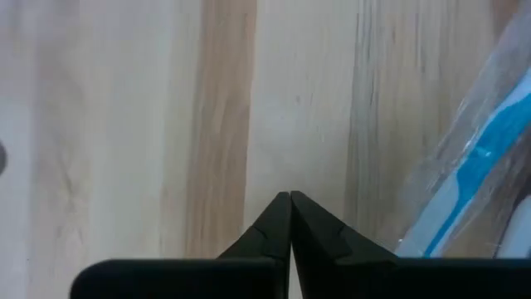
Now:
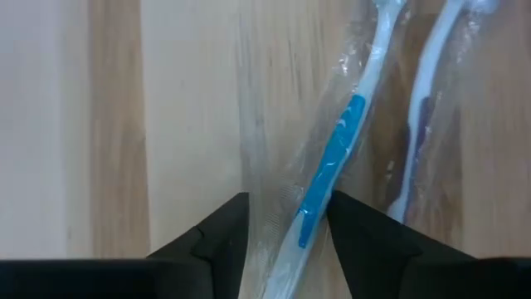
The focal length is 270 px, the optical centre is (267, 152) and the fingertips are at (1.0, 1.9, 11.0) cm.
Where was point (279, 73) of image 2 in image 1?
[401, 47]
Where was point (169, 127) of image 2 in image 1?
[275, 97]
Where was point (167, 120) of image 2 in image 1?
[274, 90]
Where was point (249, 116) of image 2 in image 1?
[362, 93]
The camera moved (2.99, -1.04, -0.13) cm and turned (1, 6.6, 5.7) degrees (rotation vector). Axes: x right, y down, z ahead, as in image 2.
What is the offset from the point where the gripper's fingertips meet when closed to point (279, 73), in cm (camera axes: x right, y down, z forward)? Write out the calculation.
Same point in image 1: (401, 47)
Lens distortion: small
With the camera's turn undone = (401, 47) rotated by (-1, -6.6, -5.7) degrees = (353, 46)
Parallax in x = 353 − 279 = 74 px
Pixels from centre = 353 − 267 = 86 px
Depth = (focal length × move right − pixels from centre × move ahead) ÷ parallax = (270 × 2.99 − 86 × (-0.13)) ÷ 74 = (807.3 − (-11.18)) ÷ 74 = 818.48 ÷ 74 = 11.1 cm
Right of the camera = (x − centre x) × depth ÷ focal length = (279 − 267) × 11.1 ÷ 270 = 0.5 cm
Down from the camera = (y − centre y) × depth ÷ focal length = (73 − 152) × 11.1 ÷ 270 = -3.2 cm
From the fingertips = (right, down, depth) − fingertips = (0.5, -3.2, 11.1) − (1.0, 1.9, 11.0) = (-0.5, -5.1, 0.1) cm
Would closing now pinch that exact spot? no
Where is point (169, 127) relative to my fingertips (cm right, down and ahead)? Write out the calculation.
Same point in image 1: (275, 97)
Lens distortion: small
With the camera's turn undone = (275, 97) rotated by (-1, -6.6, -5.7) degrees = (239, 103)
Parallax in x = 239 − 169 = 70 px
Pixels from centre = 239 − 267 = -28 px
Depth = (focal length × move right − pixels from centre × move ahead) ÷ parallax = (270 × 2.99 − (-28) × (-0.13)) ÷ 70 = (807.3 − 3.64) ÷ 70 = 803.66 ÷ 70 = 11.5 cm
Right of the camera = (x − centre x) × depth ÷ focal length = (169 − 267) × 11.5 ÷ 270 = -4.2 cm
Down from the camera = (y − centre y) × depth ÷ focal length = (127 − 152) × 11.5 ÷ 270 = -1.1 cm
From the fingertips = (right, down, depth) − fingertips = (-4.2, -1.1, 11.5) − (1.0, 1.9, 11.0) = (-5.2, -3.0, 0.5) cm
Would closing now pinch that exact spot? no
